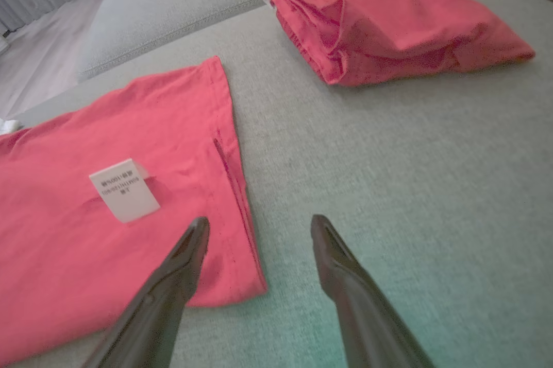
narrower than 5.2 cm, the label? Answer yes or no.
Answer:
Yes.
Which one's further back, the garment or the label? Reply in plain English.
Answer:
When the garment and the label are compared by camera distance, the farther is the garment.
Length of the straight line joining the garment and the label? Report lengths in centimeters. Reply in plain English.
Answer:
The distance separating the garment and the label is roughly 9.1 cm.
